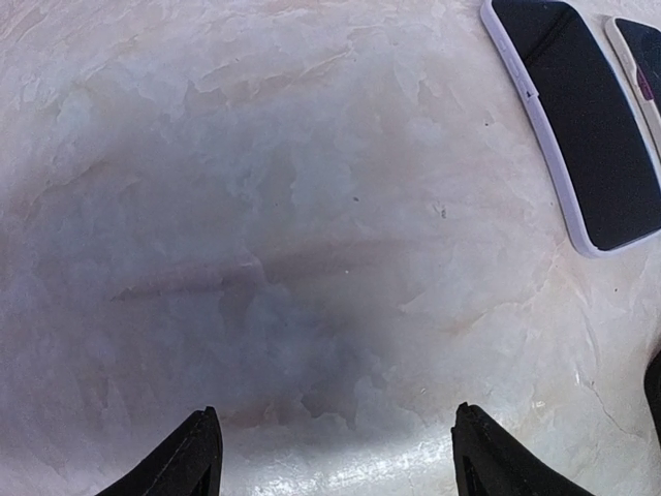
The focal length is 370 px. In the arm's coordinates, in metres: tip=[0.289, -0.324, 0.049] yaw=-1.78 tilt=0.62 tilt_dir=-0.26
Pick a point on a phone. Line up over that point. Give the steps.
Phone: pixel (600, 164)
Going straight down, the gripper lands at: (331, 395)
Gap right in the picture ≈ 0.133 m
Gap up in the picture ≈ 0.095 m
Picture right, in the arm's axes = (cos(yaw), sin(yaw)) = (cos(-1.78), sin(-1.78)) = (-0.208, -0.978)
Picture up, in the arm's axes = (-sin(yaw), cos(yaw)) = (0.978, -0.208)
Move = gap right × picture right + gap up × picture up = 0.133 × (-0.208, -0.978) + 0.095 × (0.978, -0.208) = (0.065, -0.150) m
Goal = tip + move = (0.289, -0.324) + (0.065, -0.150) = (0.354, -0.474) m
Length of the move = √(0.065² + (-0.150)²) = 0.163 m
Lined up before moving (within 0.02 m)? 0.163 ≥ 0.02, so no
